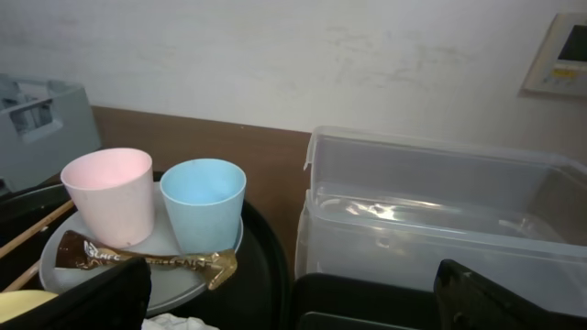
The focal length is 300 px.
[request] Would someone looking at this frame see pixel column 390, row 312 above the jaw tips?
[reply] no
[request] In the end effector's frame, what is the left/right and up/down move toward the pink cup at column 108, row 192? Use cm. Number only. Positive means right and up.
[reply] -15.7, -5.6
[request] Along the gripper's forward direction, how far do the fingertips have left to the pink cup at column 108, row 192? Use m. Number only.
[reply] 0.148
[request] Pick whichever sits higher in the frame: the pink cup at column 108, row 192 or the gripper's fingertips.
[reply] the pink cup at column 108, row 192
